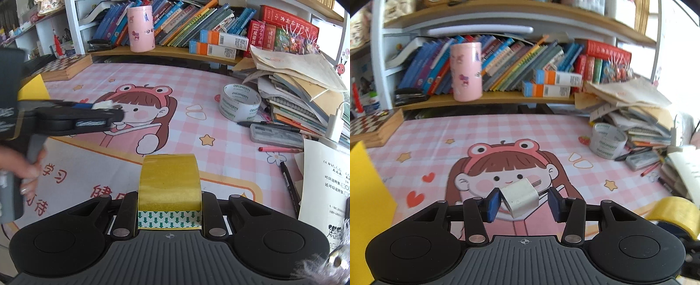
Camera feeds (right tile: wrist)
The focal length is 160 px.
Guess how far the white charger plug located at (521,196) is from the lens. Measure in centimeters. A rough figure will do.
13 centimeters
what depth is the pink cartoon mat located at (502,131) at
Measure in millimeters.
365 millimeters
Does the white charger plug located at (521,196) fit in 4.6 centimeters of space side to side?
Yes
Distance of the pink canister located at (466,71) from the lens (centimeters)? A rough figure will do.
36 centimeters
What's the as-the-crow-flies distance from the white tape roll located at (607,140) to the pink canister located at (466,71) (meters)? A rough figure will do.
0.37 meters
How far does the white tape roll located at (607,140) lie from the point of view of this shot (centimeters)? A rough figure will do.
29 centimeters
